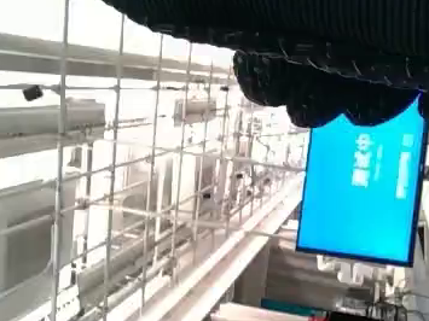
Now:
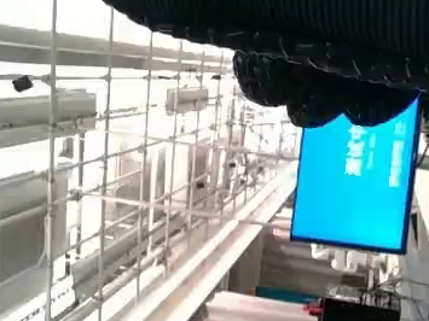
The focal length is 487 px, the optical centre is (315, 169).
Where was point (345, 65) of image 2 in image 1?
on the gripper
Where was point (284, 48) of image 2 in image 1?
on the gripper
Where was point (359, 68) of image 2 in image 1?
on the gripper
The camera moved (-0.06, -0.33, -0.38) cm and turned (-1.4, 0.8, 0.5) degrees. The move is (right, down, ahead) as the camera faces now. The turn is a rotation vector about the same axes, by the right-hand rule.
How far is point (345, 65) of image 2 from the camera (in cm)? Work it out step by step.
In image 1: it moves with the camera, so can't triangulate
Depth by eye ≈ 7.2 cm
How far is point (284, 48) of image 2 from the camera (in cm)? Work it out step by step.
In image 1: it moves with the camera, so can't triangulate
Depth by eye ≈ 7.3 cm
